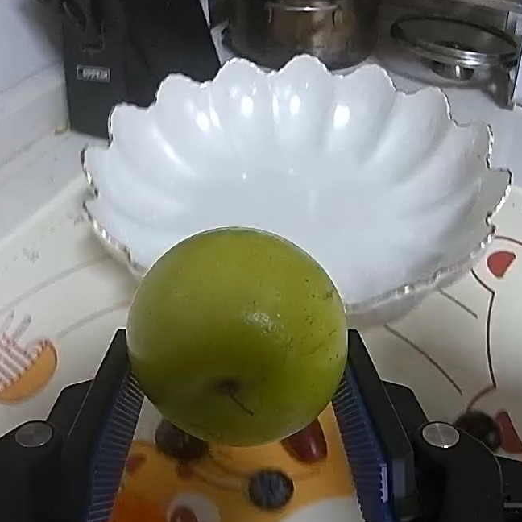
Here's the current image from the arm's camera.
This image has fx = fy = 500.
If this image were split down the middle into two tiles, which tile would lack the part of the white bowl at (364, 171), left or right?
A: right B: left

B: left

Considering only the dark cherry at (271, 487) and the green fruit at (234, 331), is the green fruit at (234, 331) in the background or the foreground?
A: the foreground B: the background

A: the foreground

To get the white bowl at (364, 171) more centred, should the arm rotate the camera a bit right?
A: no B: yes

B: yes

